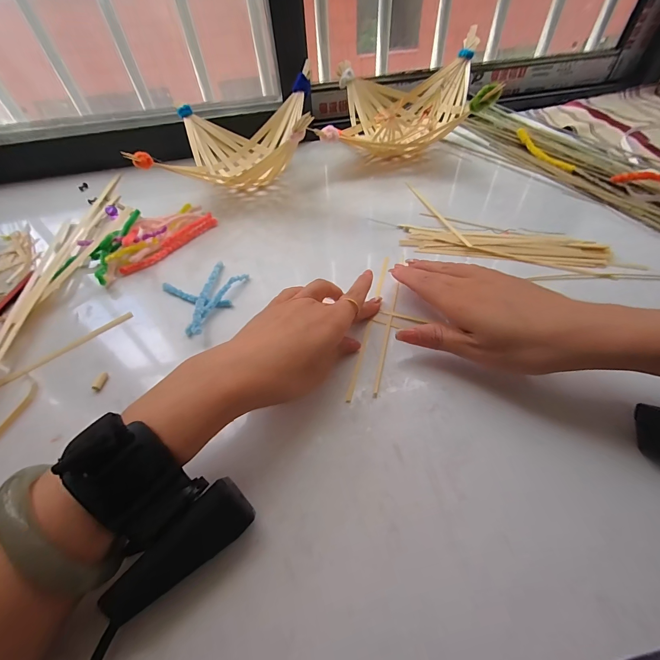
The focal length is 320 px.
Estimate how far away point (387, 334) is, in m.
0.28
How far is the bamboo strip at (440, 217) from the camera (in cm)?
38.5
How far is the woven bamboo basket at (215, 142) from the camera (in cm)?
43.4
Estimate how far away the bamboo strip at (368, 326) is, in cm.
28.4
